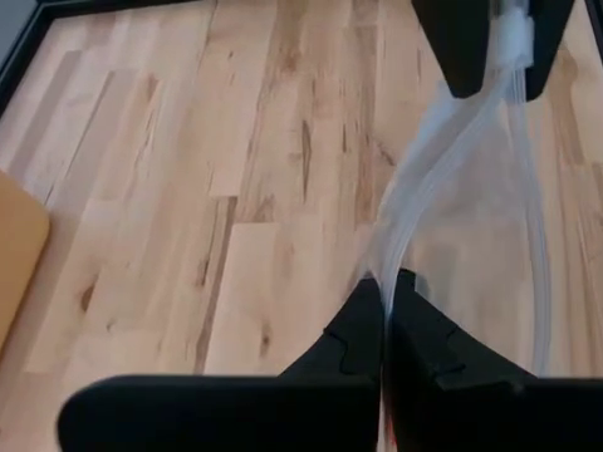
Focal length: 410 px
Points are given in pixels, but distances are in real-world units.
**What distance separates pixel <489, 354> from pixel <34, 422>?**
42.7 centimetres

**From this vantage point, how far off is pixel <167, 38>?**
57.1 centimetres

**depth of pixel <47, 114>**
55.6 centimetres

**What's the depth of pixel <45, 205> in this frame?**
48.3 centimetres

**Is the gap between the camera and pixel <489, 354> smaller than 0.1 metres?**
yes

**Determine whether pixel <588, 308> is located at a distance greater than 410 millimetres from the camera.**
no

